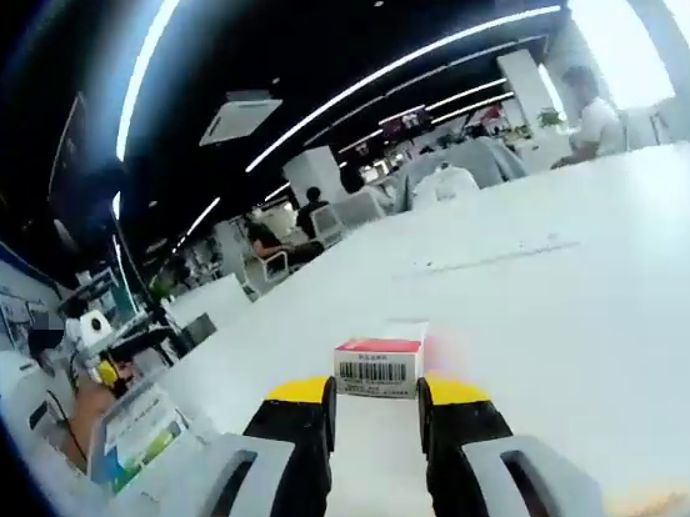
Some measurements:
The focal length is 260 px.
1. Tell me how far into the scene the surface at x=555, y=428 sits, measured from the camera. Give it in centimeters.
About 9.1 cm.
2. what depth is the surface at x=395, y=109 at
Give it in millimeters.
I'd say 4651 mm.
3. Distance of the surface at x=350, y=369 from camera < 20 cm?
Yep.
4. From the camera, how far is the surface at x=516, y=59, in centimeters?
Approximately 336.1 cm.
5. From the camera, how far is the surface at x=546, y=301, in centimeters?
About 19.4 cm.
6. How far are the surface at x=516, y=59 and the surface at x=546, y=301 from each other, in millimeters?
Looks like 6081 mm.
